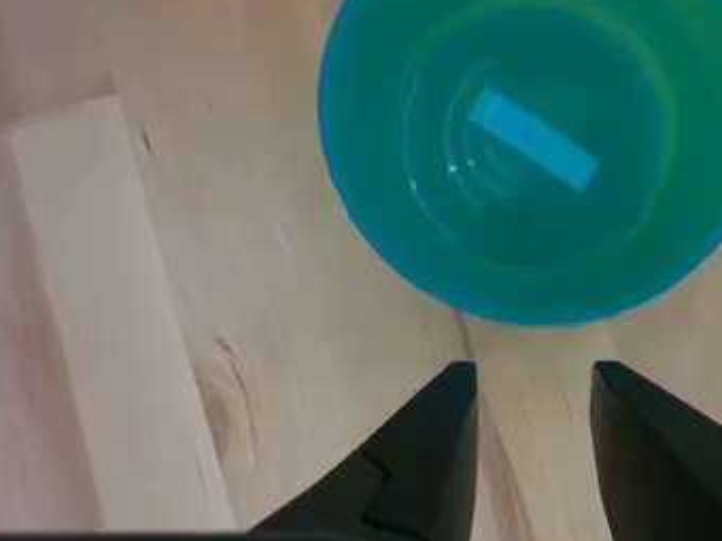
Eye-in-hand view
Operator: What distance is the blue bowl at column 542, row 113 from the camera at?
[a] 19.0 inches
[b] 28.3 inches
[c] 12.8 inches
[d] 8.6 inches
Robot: d
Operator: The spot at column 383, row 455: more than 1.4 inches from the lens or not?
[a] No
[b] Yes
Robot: b
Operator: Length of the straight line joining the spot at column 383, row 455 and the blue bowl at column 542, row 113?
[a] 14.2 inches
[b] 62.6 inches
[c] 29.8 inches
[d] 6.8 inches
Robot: d
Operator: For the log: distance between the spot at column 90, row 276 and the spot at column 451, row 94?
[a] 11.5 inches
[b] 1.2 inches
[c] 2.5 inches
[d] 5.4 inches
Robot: d
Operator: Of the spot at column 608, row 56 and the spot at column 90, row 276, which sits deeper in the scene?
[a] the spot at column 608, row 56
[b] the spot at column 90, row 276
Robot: b
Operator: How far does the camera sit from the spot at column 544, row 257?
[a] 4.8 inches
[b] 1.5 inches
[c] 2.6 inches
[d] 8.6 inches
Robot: d
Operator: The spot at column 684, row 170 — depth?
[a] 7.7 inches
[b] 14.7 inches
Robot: a
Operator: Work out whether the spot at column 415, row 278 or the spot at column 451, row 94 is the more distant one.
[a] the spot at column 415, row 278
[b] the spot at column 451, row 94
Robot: b
